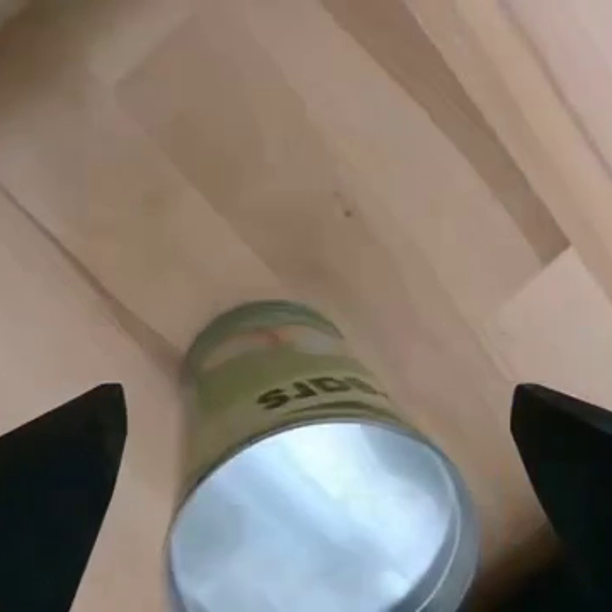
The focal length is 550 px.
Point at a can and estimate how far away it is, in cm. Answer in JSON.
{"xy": [325, 524], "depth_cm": 12.2}
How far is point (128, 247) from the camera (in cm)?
19.4
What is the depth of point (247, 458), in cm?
11.8
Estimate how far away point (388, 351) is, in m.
0.21
